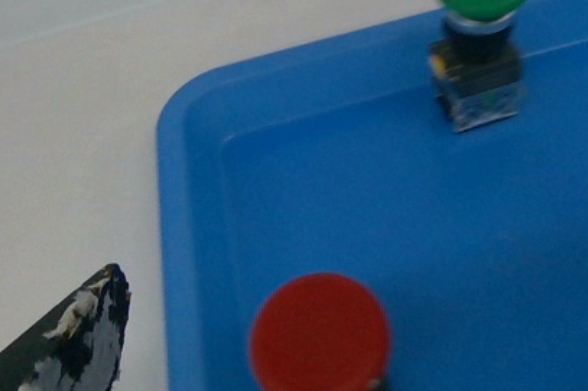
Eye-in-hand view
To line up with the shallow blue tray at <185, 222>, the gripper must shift left.
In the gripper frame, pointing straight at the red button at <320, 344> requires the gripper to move down.
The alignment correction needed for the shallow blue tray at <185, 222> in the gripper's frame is 0.067 metres to the left and 0.089 metres down.
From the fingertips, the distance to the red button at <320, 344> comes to 0.076 metres.
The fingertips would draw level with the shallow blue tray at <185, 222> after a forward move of 0.133 metres.
